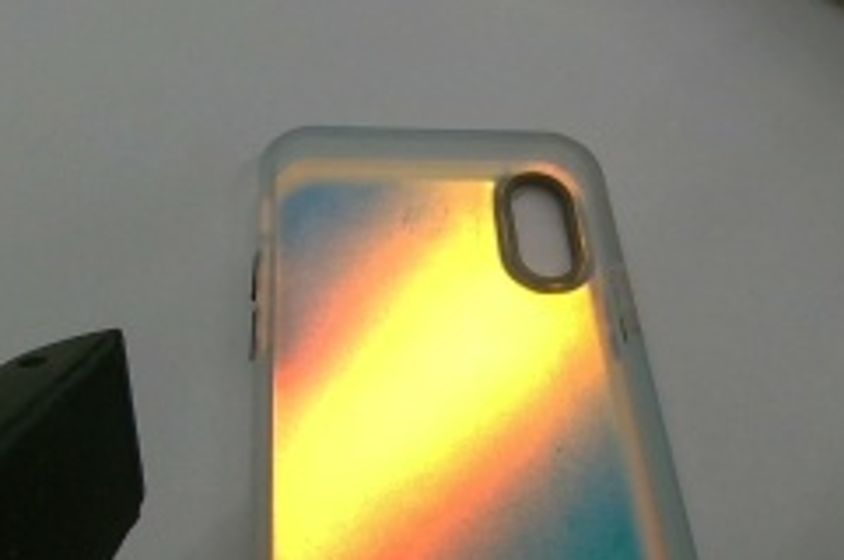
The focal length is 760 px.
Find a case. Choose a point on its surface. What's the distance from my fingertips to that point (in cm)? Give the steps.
Where the fingertips would meet: at (498, 360), depth ≈ 11.2 cm
Case: at (460, 467), depth ≈ 13.9 cm
Forward = object depth − fingertip depth = 13.9 − 11.2 = 2.7 cm
Right of the fingertips ≈ -0.4 cm
Down from the fingertips ≈ 2.0 cm
Straight-line distance = √(forward² + right² + down²) = √(2.7² + (-0.4)² + 2.0²) = 3.4 cm
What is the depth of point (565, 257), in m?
0.167
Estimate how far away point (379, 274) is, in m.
0.158
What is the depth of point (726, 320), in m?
0.165
